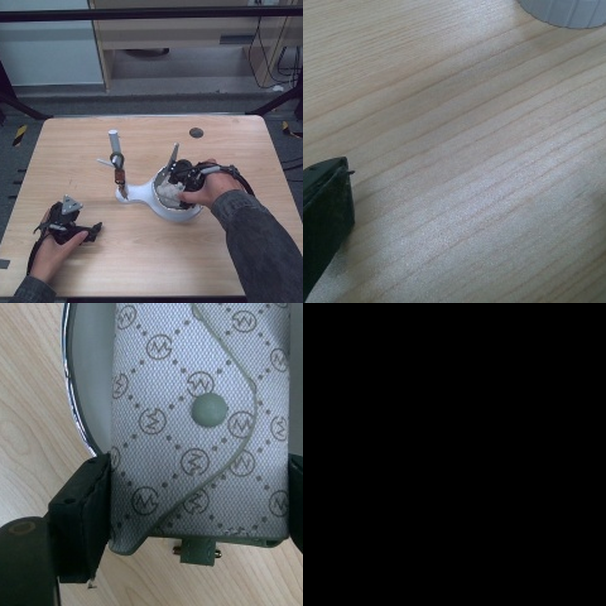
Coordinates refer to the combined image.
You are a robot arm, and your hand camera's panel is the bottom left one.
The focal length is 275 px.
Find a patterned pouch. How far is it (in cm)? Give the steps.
Pixel: (197, 423)
Opposite edges: (112, 427), (286, 429)
Span in pixels = sqrt((286 - 112)^2 + (429 - 427)^2) = 174 px
Actual span: about 5.5 cm
Depth = focal length * actual span / span in pixels = 275 * 5.5 / 174 = 8.7 cm
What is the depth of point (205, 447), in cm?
8.5
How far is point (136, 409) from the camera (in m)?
0.086
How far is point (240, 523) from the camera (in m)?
0.086
